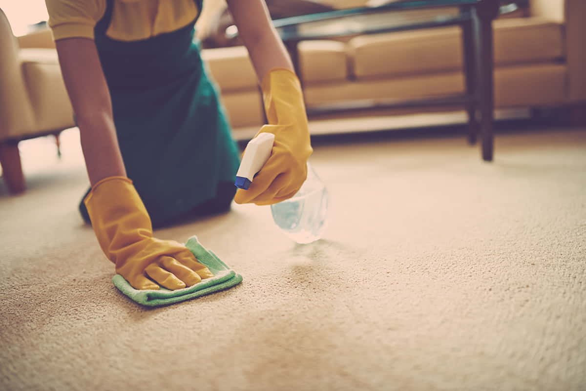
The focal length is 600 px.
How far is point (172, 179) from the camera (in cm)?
130.9
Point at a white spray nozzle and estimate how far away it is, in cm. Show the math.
Location: (254, 158)
Opposite edges: (238, 187), (268, 133)
Span in the image = √((268 − 238)² + (187 − 133)²) = 62 px
Real span ≈ 8.9 cm
Depth = focal length × real span / span in the image = 600 × 8.9 / 62 = 86.1 cm
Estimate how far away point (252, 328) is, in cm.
77.5
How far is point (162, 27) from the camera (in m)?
1.19
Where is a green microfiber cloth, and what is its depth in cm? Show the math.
Location: (184, 293)
Opposite edges: (127, 296), (232, 270)
Span in the image = √((232 − 127)² + (296 − 270)²) = 108 px
Real span ≈ 16.1 cm
Depth = focal length × real span / span in the image = 600 × 16.1 / 108 = 89.4 cm
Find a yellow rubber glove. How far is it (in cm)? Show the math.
Location: (285, 141)
Opposite edges: (273, 202), (290, 71)
Span in the image = √((290 − 273)² + (202 − 71)²) = 132 px
Real span ≈ 20.3 cm
Depth = focal length × real span / span in the image = 600 × 20.3 / 132 = 92.3 cm
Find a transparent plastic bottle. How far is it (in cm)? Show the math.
Location: (303, 211)
Opposite edges: (292, 238), (317, 176)
Span in the image = √((317 − 292)² + (238 − 176)²) = 67 px
Real span ≈ 11.9 cm
Depth = focal length × real span / span in the image = 600 × 11.9 / 67 = 106.6 cm
